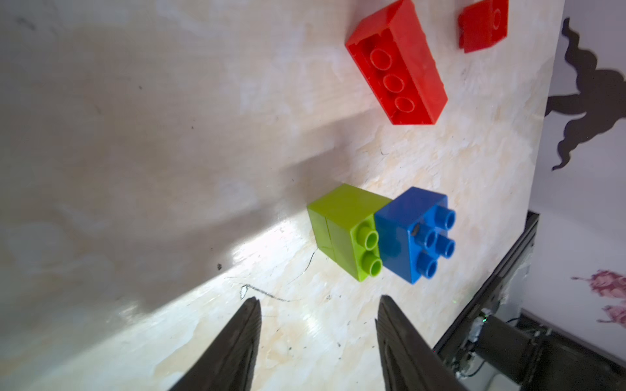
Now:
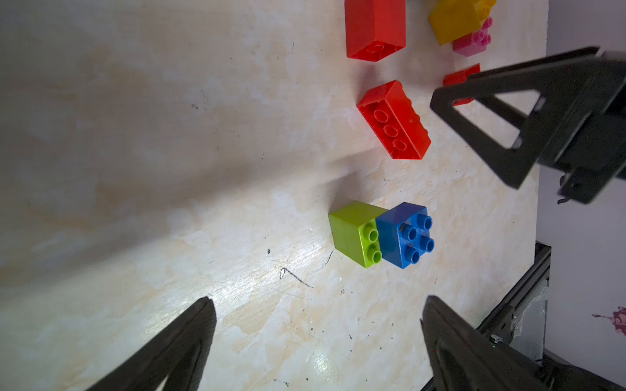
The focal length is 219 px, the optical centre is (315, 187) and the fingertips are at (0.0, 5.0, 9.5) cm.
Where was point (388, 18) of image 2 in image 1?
out of view
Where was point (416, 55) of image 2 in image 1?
out of view
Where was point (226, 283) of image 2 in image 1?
[153, 322]
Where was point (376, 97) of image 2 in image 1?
[374, 28]
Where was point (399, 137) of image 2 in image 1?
[406, 93]
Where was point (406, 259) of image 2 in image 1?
[418, 270]
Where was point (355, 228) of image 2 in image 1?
[345, 232]
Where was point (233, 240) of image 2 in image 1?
[156, 260]
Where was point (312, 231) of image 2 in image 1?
[285, 230]
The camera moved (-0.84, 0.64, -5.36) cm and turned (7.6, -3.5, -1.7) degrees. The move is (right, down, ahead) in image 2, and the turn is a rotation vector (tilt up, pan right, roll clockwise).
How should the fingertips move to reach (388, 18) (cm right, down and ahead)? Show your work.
Same point in image 1: out of view, so can't triangulate
Estimated depth ≈ 15.4 cm
Right of the camera ≈ 5.1 cm
Down from the camera ≈ -11.1 cm
From the fingertips = (right, down, depth) - fingertips = (5.1, -11.1, 15.4) - (0.0, 5.0, 9.5) = (5.1, -16.1, 5.9) cm
Is that point where the fingertips would close? no
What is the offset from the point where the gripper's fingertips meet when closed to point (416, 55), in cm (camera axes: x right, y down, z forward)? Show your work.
Same point in image 1: out of view, so can't triangulate
Estimated depth ≈ 21.8 cm
Right of the camera ≈ 10.1 cm
Down from the camera ≈ -12.2 cm
From the fingertips = (right, down, depth) - fingertips = (10.1, -12.2, 21.8) - (0.0, 5.0, 9.5) = (10.1, -17.2, 12.3) cm
Is that point where the fingertips would close? no
